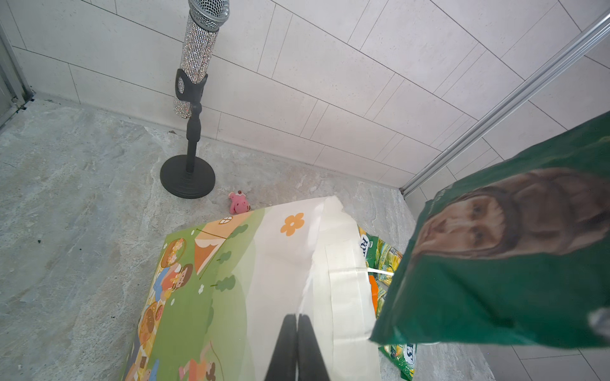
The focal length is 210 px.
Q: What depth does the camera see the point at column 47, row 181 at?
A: That's 372 millimetres.
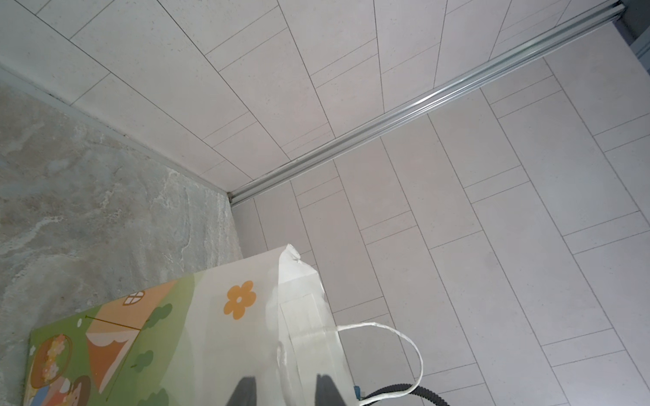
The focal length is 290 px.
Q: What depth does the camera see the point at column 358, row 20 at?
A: That's 501 millimetres.
